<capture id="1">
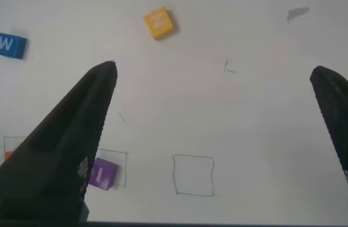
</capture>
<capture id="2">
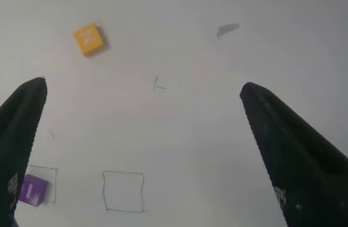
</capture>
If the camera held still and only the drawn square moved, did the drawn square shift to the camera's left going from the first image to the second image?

yes

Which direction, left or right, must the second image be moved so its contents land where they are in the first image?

right

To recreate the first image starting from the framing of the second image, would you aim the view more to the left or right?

left

